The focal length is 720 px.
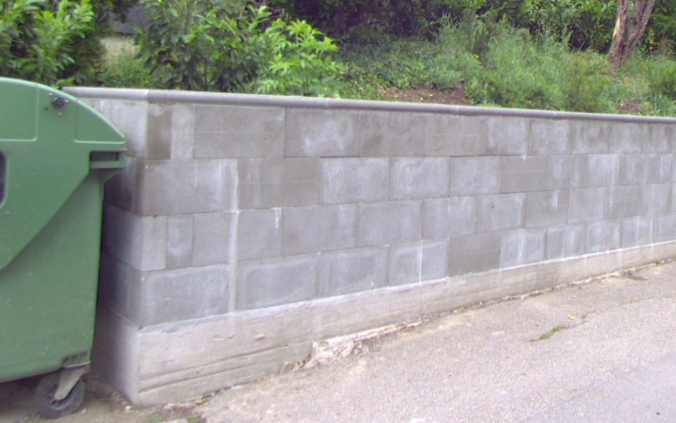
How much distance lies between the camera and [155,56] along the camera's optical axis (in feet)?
17.1

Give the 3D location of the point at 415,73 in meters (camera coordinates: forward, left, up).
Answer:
(6.90, -0.76, 1.29)

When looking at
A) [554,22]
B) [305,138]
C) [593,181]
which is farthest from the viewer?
[554,22]

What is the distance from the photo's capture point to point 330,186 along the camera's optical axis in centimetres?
402

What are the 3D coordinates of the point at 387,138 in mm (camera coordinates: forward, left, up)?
(4192, -294, 409)

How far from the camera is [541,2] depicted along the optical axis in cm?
1047

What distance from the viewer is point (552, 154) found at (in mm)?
5139

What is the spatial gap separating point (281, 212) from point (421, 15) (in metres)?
5.35

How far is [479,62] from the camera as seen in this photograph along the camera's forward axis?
24.9ft

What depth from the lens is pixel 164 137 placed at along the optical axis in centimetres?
342

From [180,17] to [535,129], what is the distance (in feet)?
8.38

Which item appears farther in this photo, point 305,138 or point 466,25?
point 466,25

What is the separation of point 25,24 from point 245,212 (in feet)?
6.43

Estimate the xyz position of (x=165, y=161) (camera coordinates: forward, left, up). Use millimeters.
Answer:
(3431, 792, 231)

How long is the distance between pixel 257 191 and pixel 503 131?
6.24ft

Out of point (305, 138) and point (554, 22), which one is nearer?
point (305, 138)

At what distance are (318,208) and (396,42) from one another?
4.06 meters

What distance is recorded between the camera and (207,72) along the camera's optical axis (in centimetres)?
557

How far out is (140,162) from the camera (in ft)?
11.4

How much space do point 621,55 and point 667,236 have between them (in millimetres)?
4893

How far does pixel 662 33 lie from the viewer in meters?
11.5

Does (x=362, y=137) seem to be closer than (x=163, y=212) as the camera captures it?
No

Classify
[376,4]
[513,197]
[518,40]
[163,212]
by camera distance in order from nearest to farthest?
[163,212] < [513,197] < [376,4] < [518,40]
